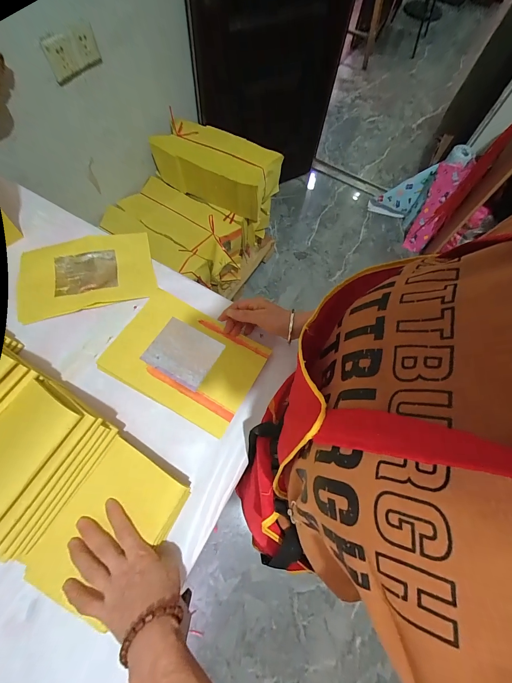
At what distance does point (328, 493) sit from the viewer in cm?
15.8

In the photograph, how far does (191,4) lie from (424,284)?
155.1 cm

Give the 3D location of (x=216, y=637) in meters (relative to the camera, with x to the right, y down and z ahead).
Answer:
(-0.144, 1.073, 1.022)

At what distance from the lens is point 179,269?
1.14 metres

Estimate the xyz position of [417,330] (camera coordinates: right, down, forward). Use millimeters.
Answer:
(98, -6, 171)

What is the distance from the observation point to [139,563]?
0.31 metres

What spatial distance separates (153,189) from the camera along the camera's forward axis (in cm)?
125.3

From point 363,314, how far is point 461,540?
0.13m

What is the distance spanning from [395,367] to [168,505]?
326 millimetres

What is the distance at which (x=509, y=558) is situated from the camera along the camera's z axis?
10.3cm

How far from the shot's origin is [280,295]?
1.64 meters

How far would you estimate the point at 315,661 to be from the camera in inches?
40.02

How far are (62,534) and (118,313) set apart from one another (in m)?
0.32

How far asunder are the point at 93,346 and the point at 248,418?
0.943 feet

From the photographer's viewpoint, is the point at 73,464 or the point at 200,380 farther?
the point at 200,380

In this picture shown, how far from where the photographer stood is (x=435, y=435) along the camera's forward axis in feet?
0.43

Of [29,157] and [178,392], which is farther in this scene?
[29,157]

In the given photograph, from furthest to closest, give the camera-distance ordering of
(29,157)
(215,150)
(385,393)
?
(215,150)
(29,157)
(385,393)

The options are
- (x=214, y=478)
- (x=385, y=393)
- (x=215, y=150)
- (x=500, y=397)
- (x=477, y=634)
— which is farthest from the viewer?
(x=215, y=150)

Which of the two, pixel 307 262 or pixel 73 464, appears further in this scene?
pixel 307 262

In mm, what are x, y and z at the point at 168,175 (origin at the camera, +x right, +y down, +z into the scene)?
(-388, -736, 1246)

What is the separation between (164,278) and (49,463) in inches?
13.40

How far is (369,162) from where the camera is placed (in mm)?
2294
